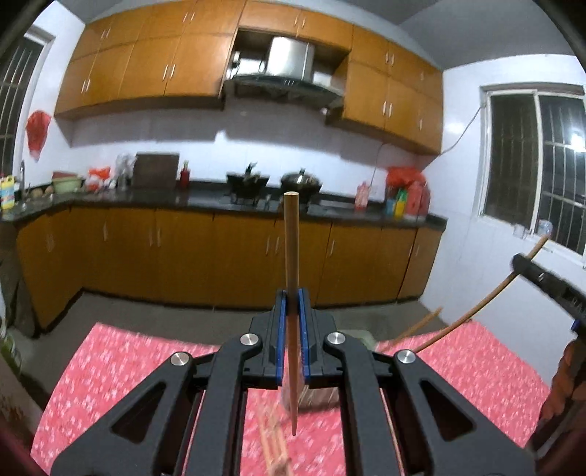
> Is it the spot at (453, 344) or the upright chopstick at (290, 252) that's closer to the camera?
upright chopstick at (290, 252)
> Camera distance of the spot at (221, 141) (centimeters)?
167.7
> What's the spatial distance between the spot at (385, 188) and the upright chopstick at (290, 252) (centimeters)?
229.4
> Which has the lower depth value, the spot at (330, 337) or the spot at (441, 104)?
spot at (330, 337)
> Tell me the distance between the spot at (283, 429) and the spot at (330, 337). Answer in centimeters.
34.0
> How do the spot at (214, 210) and the spot at (283, 429) compare, which is closer to the camera?
spot at (283, 429)
> Checking: how far is the spot at (385, 188) from my camera right now (centimeters)?
213.4
> Report the point-to-point distance between the spot at (221, 141) and the spot at (214, 210). Answer in centimeters.
74.9
